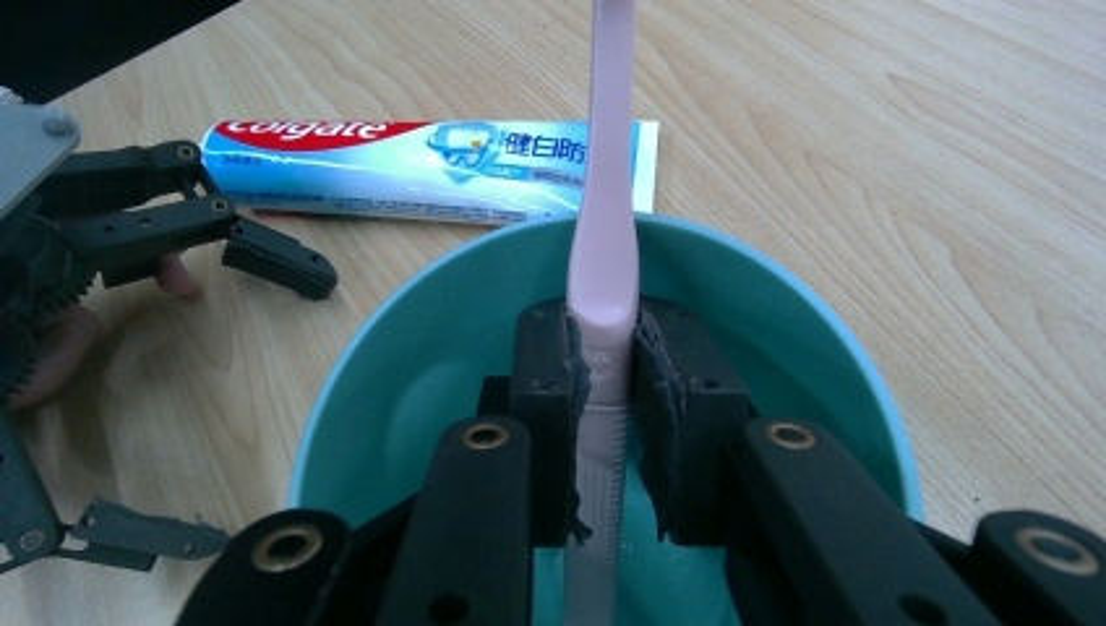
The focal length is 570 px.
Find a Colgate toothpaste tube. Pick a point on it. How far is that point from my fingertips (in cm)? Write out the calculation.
Where the fingertips would meet: at (596, 356), depth ≈ 11.2 cm
Colgate toothpaste tube: at (481, 173), depth ≈ 21.7 cm
Ahead = object depth - fingertip depth = 21.7 - 11.2 = 10.5 cm
Right of the fingertips ≈ -3.6 cm
Down from the fingertips ≈ -6.2 cm
Straight-line distance = √(ahead² + right² + down²) = √(10.5² + (-3.6)² + (-6.2)²) = 12.7 cm
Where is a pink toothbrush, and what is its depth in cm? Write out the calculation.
Location: (603, 241)
Edges: (572, 313), (635, 313)
Span in the image = 635 - 572 = 63 px
Real span ≈ 1.0 cm
Distance from the camera = focal length · real span / span in the image = 570 · 1.0 / 63 = 9.0 cm
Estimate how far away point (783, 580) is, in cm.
6.3
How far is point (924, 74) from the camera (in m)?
0.227
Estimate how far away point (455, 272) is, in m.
0.089
